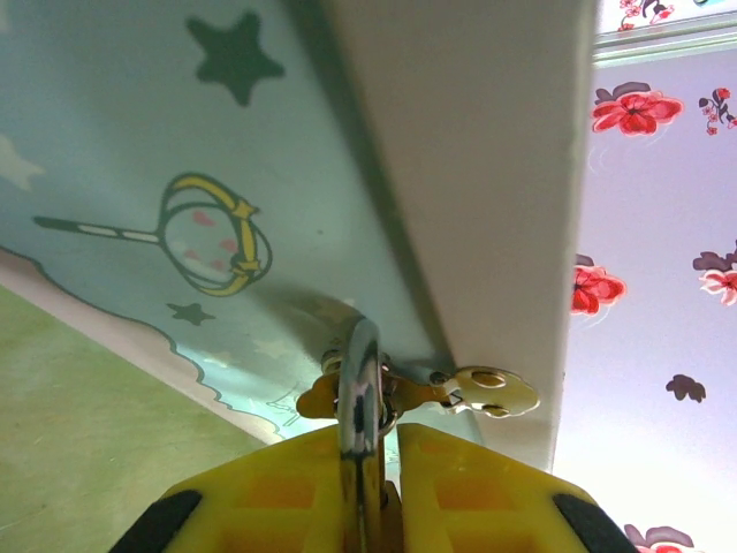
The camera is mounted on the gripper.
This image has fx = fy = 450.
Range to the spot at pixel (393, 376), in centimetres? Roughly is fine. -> 8
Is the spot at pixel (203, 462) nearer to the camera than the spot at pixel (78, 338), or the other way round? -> spot at pixel (78, 338)
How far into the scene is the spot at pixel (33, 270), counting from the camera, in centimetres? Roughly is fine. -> 7
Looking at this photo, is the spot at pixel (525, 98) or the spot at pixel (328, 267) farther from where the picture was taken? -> spot at pixel (328, 267)
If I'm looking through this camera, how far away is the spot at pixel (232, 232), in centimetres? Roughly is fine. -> 6
